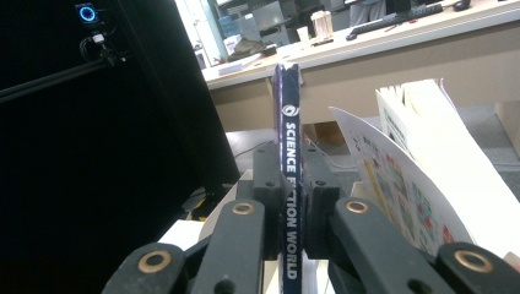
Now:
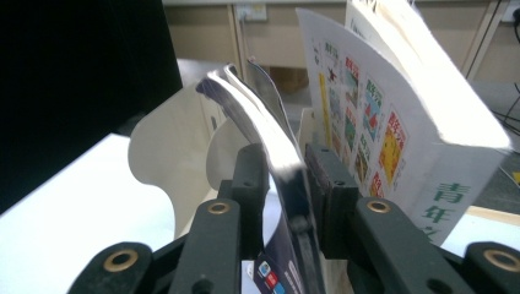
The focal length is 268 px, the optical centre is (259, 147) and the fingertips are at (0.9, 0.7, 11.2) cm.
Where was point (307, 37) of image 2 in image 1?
[344, 128]
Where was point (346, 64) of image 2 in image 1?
[387, 159]
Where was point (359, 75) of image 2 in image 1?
[403, 174]
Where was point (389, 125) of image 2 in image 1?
[445, 236]
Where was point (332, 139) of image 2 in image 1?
[391, 217]
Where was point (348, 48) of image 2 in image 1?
[386, 148]
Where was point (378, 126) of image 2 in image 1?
[434, 230]
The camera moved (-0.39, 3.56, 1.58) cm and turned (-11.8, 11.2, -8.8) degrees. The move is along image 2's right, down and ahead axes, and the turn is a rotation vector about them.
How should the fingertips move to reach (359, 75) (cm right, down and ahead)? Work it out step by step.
Match in image 1: (403, 174)
Lens distortion: small
With the camera's turn undone = (403, 174) rotated by (11.8, -11.2, 8.8) degrees = (339, 135)
Shift in y = 135 - 75 = 60 px
Pixels from centre = 135 - 147 = -12 px
Depth = (focal length * move down - pixels from centre * move ahead) / shift = (268 * 3.56 - (-12) * 1.58) / 60 = (954.08 - (-18.96)) / 60 = 973.04 / 60 = 16.2 cm
Right of the camera = (x - centre x) * depth / focal length = (359 - 259) * 16.2 / 268 = 6.0 cm
Down from the camera = (y - centre y) * depth / focal length = (75 - 147) * 16.2 / 268 = -4.4 cm
From the fingertips = (right, down, depth) - fingertips = (6.0, -4.4, 16.2) - (0.9, 0.7, 11.2) = (5.1, -5.1, 5.0) cm
Would closing now pinch that exact spot? no
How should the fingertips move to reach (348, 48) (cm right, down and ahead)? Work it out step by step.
Match in image 1: (386, 148)
Lens distortion: small
With the camera's turn undone = (386, 148) rotated by (11.8, -11.2, 8.8) degrees = (330, 109)
Shift in y = 109 - 48 = 61 px
Pixels from centre = 109 - 147 = -38 px
Depth = (focal length * move down - pixels from centre * move ahead) / shift = (268 * 3.56 - (-38) * 1.58) / 61 = (954.08 - (-60.04)) / 61 = 1014.12 / 61 = 16.6 cm
Right of the camera = (x - centre x) * depth / focal length = (348 - 259) * 16.6 / 268 = 5.5 cm
Down from the camera = (y - centre y) * depth / focal length = (48 - 147) * 16.6 / 268 = -6.1 cm
From the fingertips = (right, down, depth) - fingertips = (5.5, -6.1, 16.6) - (0.9, 0.7, 11.2) = (4.6, -6.8, 5.4) cm
Would closing now pinch that exact spot? no
